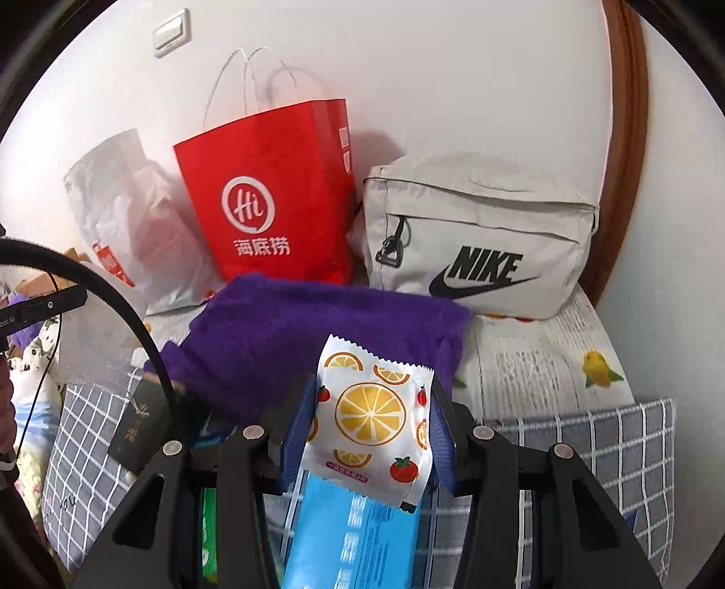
[request] What's the camera's distance to the surface at 474,254?
[A] 49.0cm [B] 20.1cm [C] 76.5cm [D] 31.4cm
[reply] D
[request] Does the surface at 441,127 fall at a range of less than 65cm from the camera?
[A] No [B] Yes
[reply] B
[request] Which of the surface at 275,157 and the surface at 469,154 is at the front, depth-wise?
[A] the surface at 469,154 [B] the surface at 275,157
[reply] B
[request] From the camera, how far is the surface at 404,514?
[A] 15.3cm [B] 9.8cm
[reply] A
[request] Estimate the distance between the camera and the surface at 444,308.
[A] 33.6cm [B] 63.5cm [C] 120.1cm
[reply] A
[request] Distance, the surface at 275,157 to the surface at 469,154?
[A] 12.0cm [B] 5.6cm [C] 26.0cm
[reply] C
